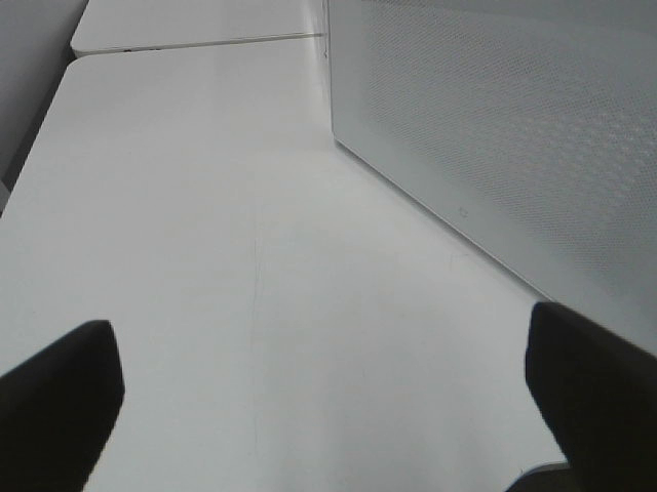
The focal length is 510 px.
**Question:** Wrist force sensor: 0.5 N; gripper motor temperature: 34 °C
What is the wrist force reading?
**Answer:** 0.5 N

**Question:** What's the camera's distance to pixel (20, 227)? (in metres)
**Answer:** 0.502

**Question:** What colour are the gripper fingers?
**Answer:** The gripper fingers are black.

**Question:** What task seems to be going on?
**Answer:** Unclear; nothing is visibly being grasped

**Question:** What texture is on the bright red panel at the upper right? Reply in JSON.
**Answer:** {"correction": "the panel is grey, not bright red", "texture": "fine, mesh-like"}

